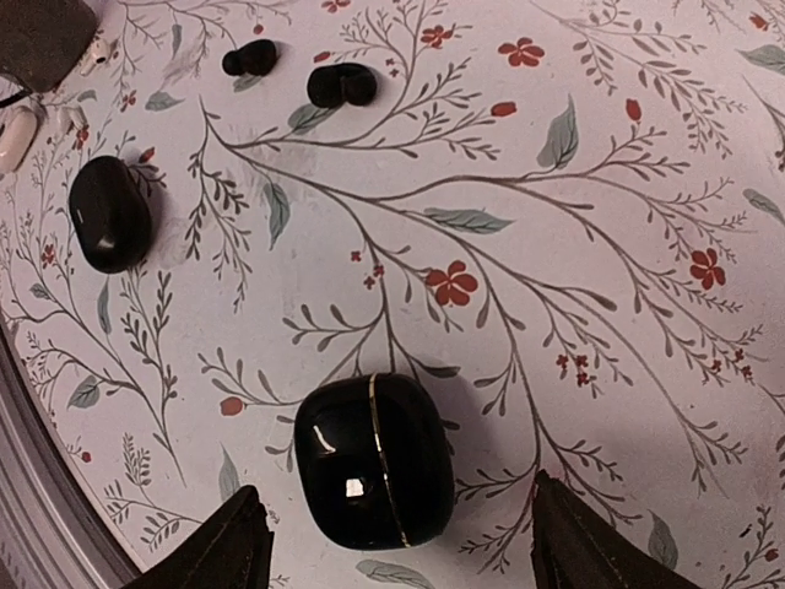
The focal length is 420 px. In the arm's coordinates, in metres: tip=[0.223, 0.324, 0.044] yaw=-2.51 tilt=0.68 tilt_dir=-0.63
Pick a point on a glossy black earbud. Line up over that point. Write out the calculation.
Glossy black earbud: at (254, 58)
Going straight down, the gripper lands at: (407, 496)
Gap right in the picture ≈ -0.065 m
Gap up in the picture ≈ 0.167 m
Picture right, in the arm's axes = (cos(yaw), sin(yaw)) = (cos(-2.51), sin(-2.51)) = (-0.807, -0.590)
Picture up, in the arm's axes = (-sin(yaw), cos(yaw)) = (0.590, -0.807)
Move = gap right × picture right + gap up × picture up = -0.065 × (-0.807, -0.590) + 0.167 × (0.590, -0.807) = (0.151, -0.096) m
Target = tip + move = (0.223, 0.324) + (0.151, -0.096) = (0.374, 0.228) m
Length of the move = √(0.151² + (-0.096)²) = 0.179 m
Already lined up (within 0.02 m)? 0.179 ≥ 0.02, so no
